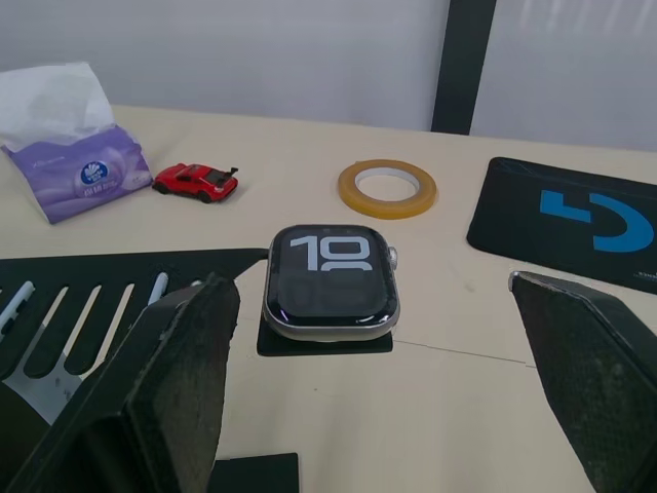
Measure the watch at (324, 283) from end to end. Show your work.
Physical span ≈ 3.3 cm
Opposite edges: (266, 283), (394, 283)
Span in the image = 394 - 266 = 128 px
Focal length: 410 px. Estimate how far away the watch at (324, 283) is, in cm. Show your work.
Distance from the camera = focal length · physical span / span in the image = 410 · 3.3 / 128 = 10.6 cm
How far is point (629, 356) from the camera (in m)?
0.063
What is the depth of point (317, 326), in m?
0.098
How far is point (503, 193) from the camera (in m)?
0.472
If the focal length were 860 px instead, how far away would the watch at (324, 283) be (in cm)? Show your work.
Distance from the camera = focal length · physical span / span in the image = 860 · 3.3 / 128 = 22.2 cm
